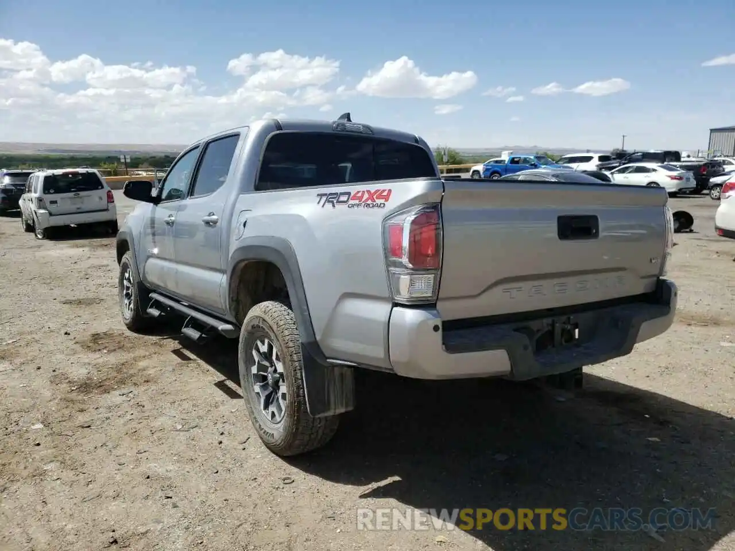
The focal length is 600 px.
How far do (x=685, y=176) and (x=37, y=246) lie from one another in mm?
24459

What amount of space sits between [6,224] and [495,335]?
70.9 ft

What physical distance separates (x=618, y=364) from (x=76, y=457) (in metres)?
4.27

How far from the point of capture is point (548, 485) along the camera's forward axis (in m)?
3.22

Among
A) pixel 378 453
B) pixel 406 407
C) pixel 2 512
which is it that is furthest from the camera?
pixel 406 407

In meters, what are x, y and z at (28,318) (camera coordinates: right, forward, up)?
(-3.97, 7.07, -0.51)

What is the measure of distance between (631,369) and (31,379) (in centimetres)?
502

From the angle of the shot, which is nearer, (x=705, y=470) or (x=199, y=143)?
(x=705, y=470)

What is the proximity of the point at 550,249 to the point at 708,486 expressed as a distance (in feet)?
5.06

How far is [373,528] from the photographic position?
2885 mm

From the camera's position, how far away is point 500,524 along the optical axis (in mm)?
2893

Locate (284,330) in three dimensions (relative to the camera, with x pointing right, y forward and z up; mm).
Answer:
(-455, 3309, -301)

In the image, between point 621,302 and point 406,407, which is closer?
point 621,302

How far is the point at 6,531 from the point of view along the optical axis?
290cm

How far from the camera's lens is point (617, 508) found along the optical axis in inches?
118

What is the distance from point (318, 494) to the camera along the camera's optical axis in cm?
319

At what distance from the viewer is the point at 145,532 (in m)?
2.88

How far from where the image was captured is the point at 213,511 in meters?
3.04

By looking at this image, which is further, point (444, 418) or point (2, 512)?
point (444, 418)

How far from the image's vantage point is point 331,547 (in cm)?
274

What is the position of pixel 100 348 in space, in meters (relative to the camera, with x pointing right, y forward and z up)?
(-2.58, 5.84, -0.71)

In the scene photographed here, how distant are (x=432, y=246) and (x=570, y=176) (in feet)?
40.8

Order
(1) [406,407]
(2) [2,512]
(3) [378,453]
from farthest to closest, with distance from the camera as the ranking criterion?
(1) [406,407]
(3) [378,453]
(2) [2,512]
